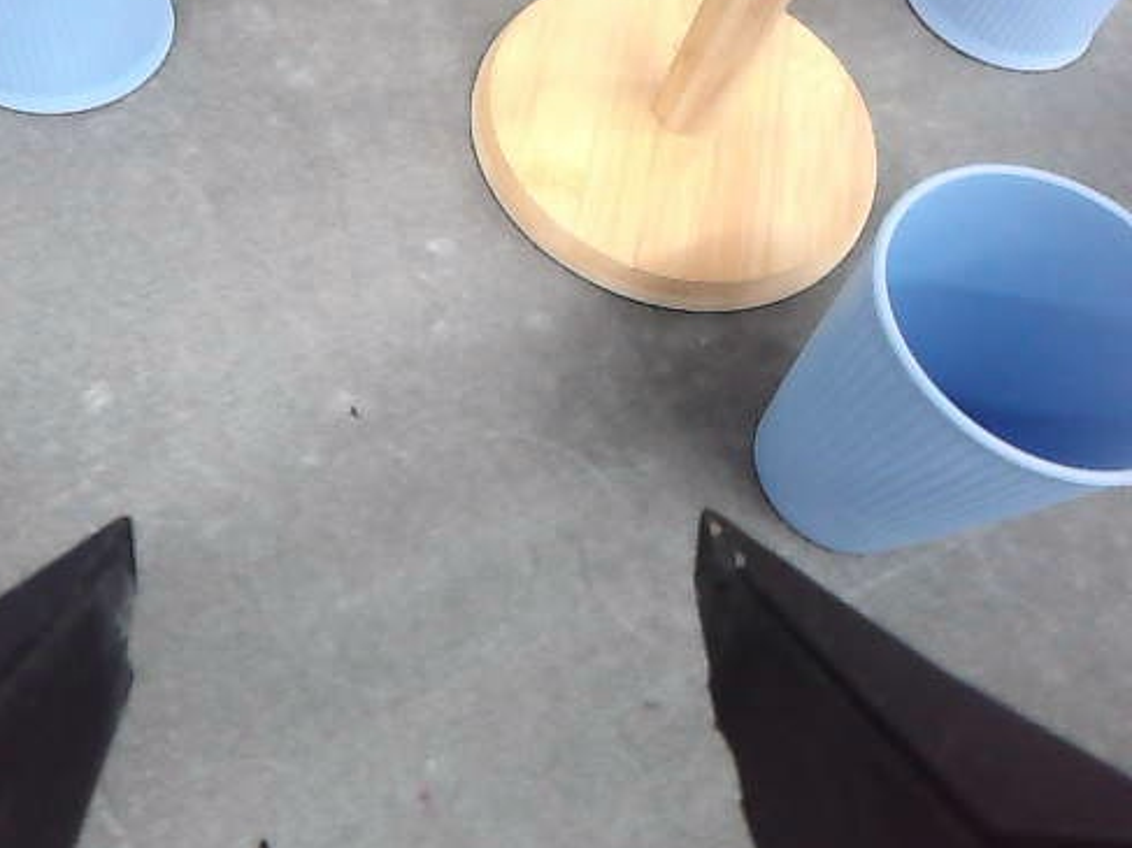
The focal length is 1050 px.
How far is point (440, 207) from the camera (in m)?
0.379
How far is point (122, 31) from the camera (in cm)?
37.1
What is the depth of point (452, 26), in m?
0.421
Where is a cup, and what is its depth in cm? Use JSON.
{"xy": [954, 331], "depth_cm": 31.6}
